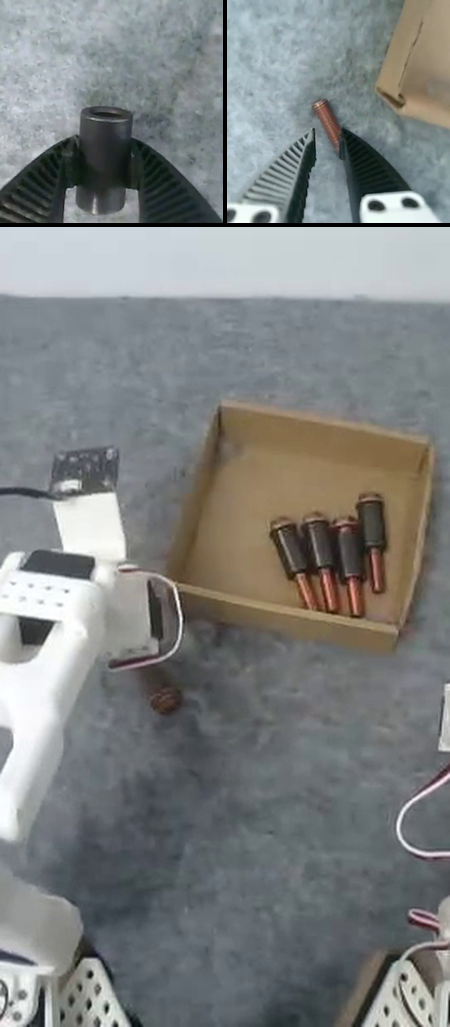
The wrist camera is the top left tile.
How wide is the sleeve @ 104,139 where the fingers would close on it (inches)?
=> 0.7 in
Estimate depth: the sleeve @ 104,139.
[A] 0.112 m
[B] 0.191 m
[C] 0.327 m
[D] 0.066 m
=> [A]
